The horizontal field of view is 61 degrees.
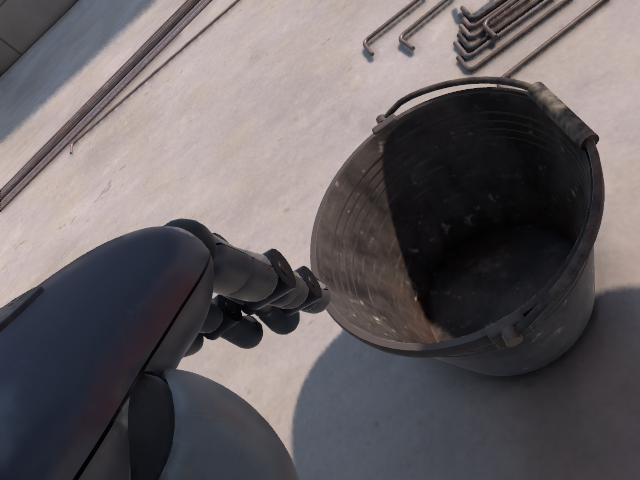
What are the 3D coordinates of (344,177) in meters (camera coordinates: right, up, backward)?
(0.027, 0.068, -0.595)

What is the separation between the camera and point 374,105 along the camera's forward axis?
938 millimetres

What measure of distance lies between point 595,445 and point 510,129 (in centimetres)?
31.5

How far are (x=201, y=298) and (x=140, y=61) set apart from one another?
174.2 cm

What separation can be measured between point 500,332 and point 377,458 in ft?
0.976

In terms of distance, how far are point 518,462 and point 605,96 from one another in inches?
18.06

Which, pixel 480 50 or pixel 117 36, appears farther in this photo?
pixel 117 36

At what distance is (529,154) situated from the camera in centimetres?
56.0

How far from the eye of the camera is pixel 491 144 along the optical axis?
1.913 feet

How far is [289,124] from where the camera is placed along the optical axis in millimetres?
1056

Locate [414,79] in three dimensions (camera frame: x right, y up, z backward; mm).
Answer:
(158, 269, -911)

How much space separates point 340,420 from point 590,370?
295 millimetres

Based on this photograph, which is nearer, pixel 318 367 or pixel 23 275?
pixel 318 367

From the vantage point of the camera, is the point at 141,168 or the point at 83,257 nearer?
the point at 83,257

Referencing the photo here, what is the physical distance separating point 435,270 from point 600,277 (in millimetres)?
192

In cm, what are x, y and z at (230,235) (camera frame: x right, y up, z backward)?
(-16.3, 0.8, -99.1)

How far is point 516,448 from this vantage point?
549mm

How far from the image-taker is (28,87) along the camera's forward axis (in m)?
2.278

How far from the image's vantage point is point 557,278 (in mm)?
400

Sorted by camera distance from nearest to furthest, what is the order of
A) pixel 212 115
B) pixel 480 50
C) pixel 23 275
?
pixel 480 50
pixel 212 115
pixel 23 275

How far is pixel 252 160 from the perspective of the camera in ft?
3.505

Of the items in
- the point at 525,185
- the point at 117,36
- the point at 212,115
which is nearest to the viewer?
the point at 525,185

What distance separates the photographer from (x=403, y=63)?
94.8 cm
